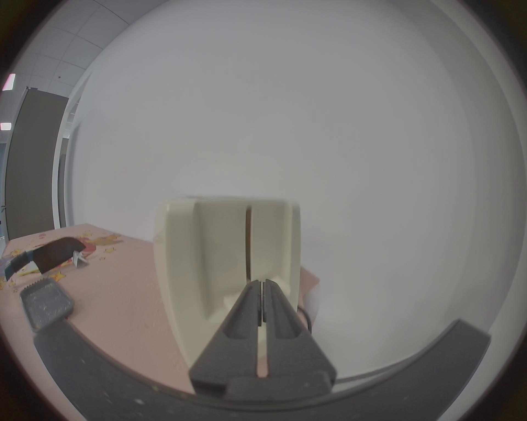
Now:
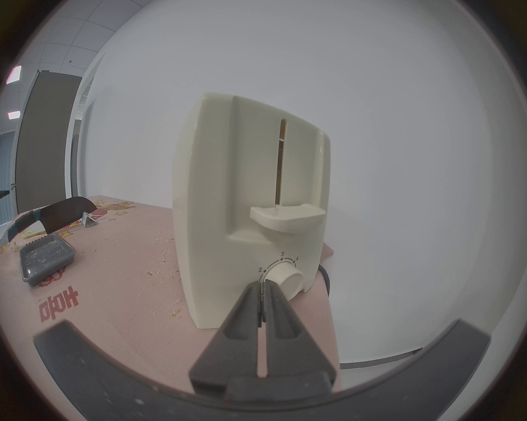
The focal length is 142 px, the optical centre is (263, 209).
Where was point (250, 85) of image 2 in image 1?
[228, 119]
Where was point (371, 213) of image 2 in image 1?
[353, 240]
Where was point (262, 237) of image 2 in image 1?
hidden
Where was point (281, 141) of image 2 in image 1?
[247, 226]
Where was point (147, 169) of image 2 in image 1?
[132, 203]
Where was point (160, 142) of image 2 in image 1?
[143, 177]
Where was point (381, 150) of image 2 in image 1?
[360, 179]
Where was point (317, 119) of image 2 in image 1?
[295, 153]
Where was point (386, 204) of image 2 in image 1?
[367, 230]
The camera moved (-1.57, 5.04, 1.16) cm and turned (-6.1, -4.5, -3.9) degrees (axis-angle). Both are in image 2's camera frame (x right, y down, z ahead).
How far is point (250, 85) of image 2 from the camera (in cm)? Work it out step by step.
Match in image 1: (228, 119)
Lens distortion: too large to triangulate
Depth ≈ 30.3 cm
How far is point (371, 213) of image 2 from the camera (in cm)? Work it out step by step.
Match in image 1: (353, 240)
Lens distortion: too large to triangulate
Depth ≈ 28.9 cm
